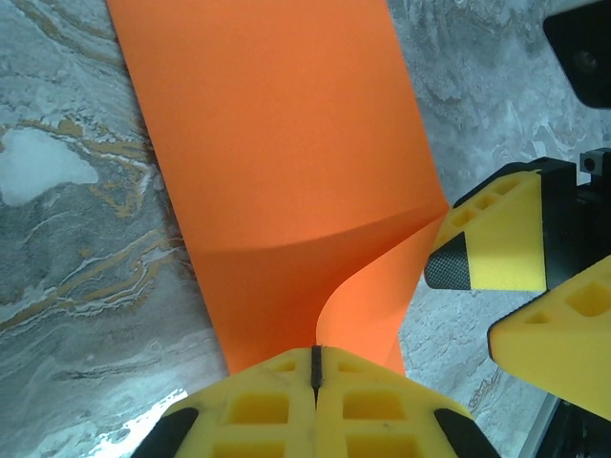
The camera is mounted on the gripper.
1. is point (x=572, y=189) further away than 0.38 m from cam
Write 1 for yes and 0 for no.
0
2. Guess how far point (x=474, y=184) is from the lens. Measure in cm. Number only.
24.6
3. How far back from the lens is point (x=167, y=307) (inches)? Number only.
4.5
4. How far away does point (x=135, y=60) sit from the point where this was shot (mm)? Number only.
108
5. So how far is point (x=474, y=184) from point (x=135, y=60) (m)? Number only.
0.212
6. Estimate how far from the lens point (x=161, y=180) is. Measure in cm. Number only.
11.4
